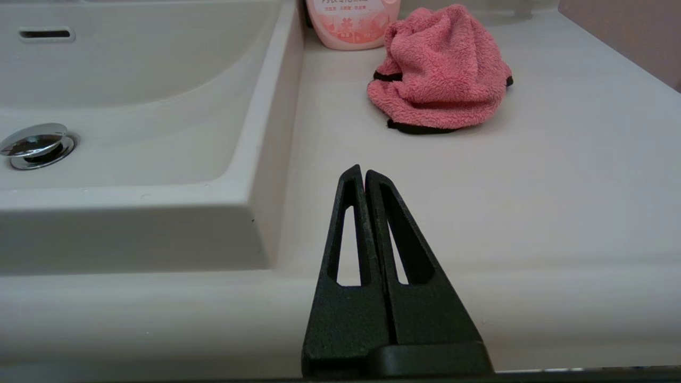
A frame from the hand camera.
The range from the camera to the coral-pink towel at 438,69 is 28.3 cm.
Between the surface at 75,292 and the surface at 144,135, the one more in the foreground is the surface at 75,292.
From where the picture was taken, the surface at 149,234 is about 18.8 cm away.
